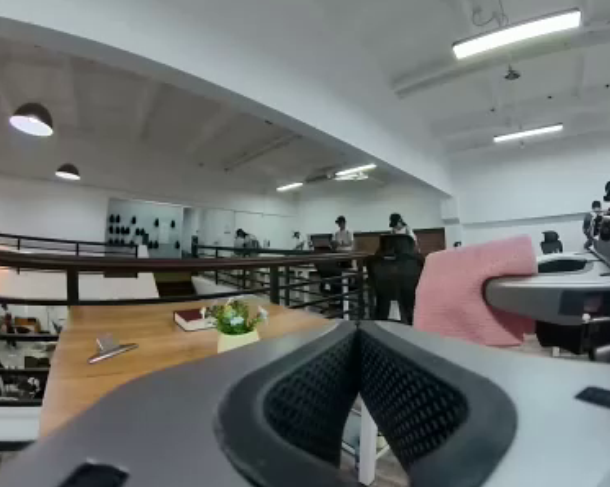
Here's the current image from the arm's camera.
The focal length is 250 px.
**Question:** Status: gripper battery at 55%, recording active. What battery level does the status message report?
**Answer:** The status message reports a gripper battery level of 55%.

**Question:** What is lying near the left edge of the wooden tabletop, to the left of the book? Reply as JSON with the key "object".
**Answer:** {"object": "a metallic clip-like item"}

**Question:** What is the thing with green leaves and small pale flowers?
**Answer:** It is a small potted plant.

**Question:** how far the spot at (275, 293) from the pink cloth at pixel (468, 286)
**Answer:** About 5.8 feet.

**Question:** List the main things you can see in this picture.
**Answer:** I can see a wooden table with a potted plant, a book and a metallic item on it, a pink cloth held by a gripper, dark railings, ceiling lights and several people in the background.

